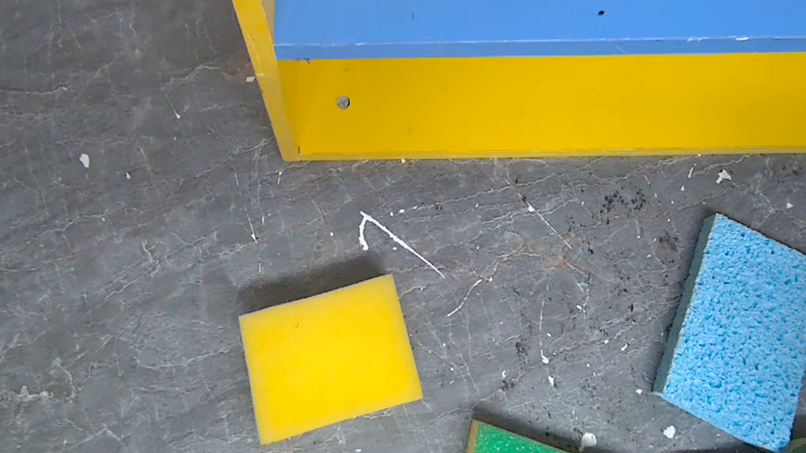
Query: Counting sideways only, which of the light blue sponge at (754, 290) or the yellow sponge at (330, 361) sits farther from the right side of the frame?
Options: the yellow sponge | the light blue sponge
Result: the yellow sponge
Query: To keep the yellow sponge at (330, 361) from colliding with the light blue sponge at (754, 290), which sideways direction in the image should it not be moved, right or left?
Options: left | right
Result: right
